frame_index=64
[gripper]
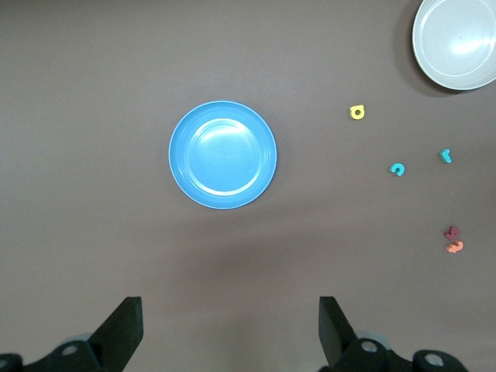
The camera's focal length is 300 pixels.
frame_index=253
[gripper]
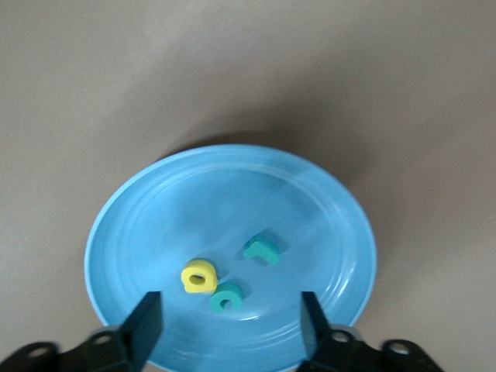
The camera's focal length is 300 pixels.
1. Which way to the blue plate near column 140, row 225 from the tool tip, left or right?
Confirmed: left.
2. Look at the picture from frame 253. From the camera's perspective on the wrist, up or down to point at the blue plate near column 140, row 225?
Head up to aim at the blue plate near column 140, row 225.
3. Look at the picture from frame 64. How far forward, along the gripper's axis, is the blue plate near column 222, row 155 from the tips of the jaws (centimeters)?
40.9 centimeters more.
